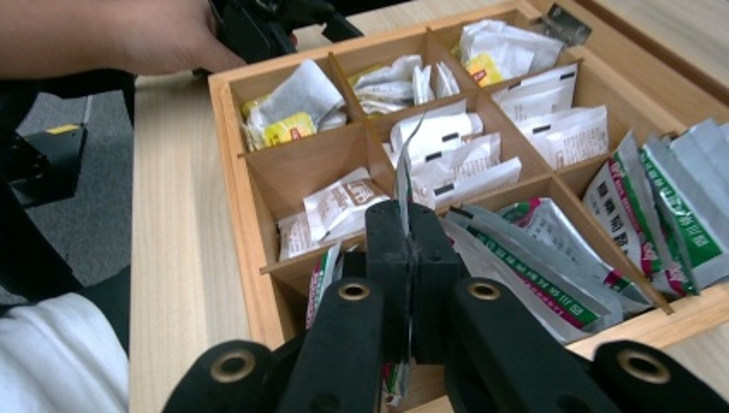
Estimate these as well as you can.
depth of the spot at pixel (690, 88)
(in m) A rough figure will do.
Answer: Approximately 0.19 meters.
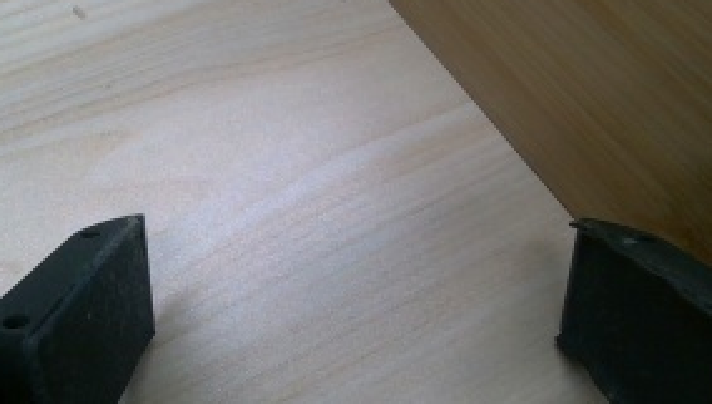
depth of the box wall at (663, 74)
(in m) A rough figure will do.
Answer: Approximately 0.11 meters.
